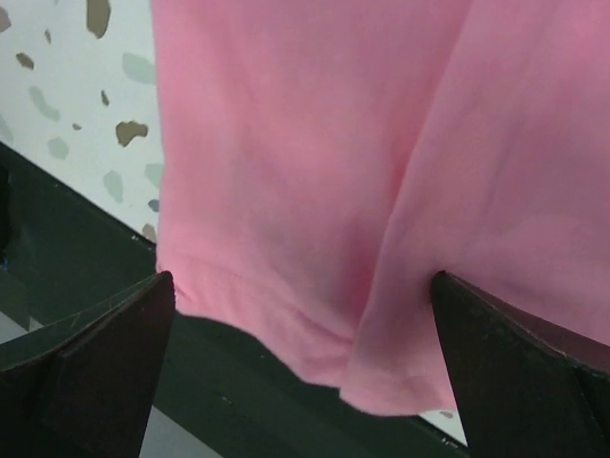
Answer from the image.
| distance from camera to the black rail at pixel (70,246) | 9.4 in. |
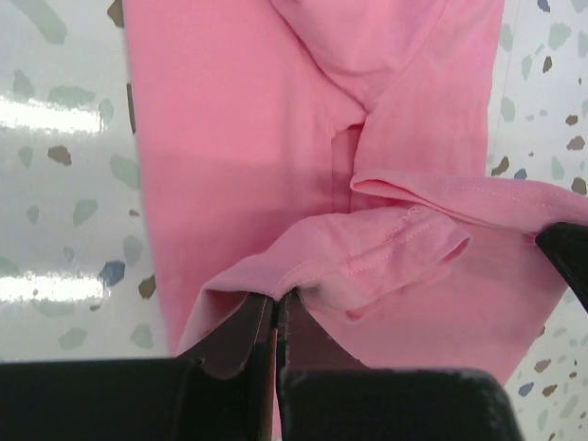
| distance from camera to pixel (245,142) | 8.2 in. |
